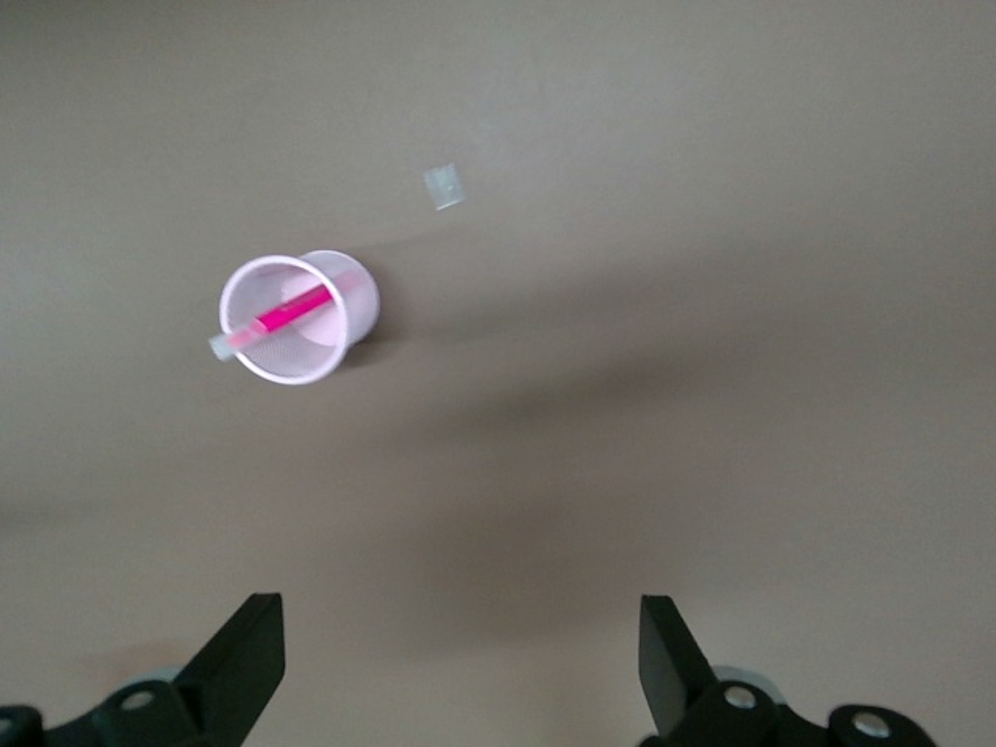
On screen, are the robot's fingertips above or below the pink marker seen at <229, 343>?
below
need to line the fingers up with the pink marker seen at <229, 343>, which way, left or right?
left
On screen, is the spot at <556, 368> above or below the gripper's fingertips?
above
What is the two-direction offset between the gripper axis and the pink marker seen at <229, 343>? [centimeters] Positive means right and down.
[-17.8, -6.6]
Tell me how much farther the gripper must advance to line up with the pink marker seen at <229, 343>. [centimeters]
25.6
